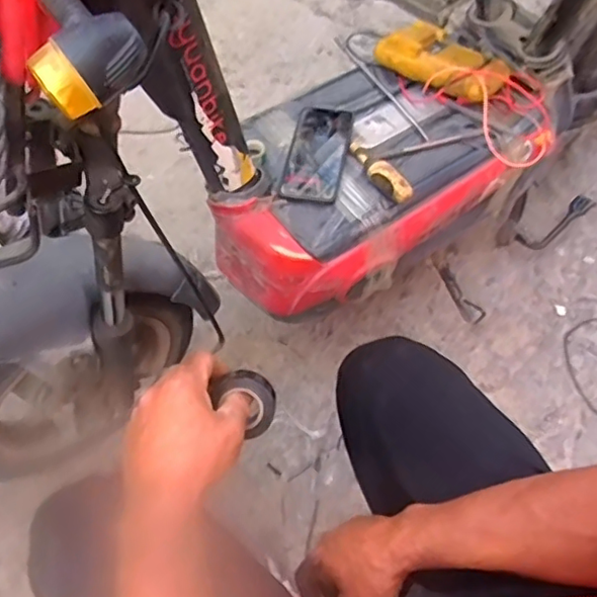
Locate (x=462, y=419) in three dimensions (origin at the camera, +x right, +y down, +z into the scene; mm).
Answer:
(175, 129, 638)

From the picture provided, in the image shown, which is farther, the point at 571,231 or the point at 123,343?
the point at 571,231

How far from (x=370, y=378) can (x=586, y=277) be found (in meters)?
0.745

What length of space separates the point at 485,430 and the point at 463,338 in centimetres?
50.7

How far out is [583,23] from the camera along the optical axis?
978mm

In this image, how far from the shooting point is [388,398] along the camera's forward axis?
66.2 centimetres

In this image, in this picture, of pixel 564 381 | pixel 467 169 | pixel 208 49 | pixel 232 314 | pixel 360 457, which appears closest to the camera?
pixel 208 49

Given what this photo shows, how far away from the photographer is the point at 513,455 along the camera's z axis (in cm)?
60.1

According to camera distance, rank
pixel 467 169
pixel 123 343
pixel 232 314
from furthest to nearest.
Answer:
pixel 232 314 → pixel 467 169 → pixel 123 343

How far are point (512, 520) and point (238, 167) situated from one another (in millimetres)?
477

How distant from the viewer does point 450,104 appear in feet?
2.883

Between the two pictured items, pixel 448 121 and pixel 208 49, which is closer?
pixel 208 49

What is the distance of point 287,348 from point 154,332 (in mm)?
285

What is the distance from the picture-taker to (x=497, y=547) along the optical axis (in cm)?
47.9

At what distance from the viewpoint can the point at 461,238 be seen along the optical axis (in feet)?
3.974

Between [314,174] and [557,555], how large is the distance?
0.533 meters

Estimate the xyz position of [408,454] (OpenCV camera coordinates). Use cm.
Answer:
(11.5, 16.4, 62.8)

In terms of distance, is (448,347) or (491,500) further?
(448,347)

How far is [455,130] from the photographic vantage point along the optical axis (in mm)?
871

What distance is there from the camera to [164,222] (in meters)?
1.344

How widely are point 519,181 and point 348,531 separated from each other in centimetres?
67.9

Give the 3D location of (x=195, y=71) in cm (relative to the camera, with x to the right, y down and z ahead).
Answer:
(-9.9, -22.0, 58.1)

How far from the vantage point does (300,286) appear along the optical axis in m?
0.780
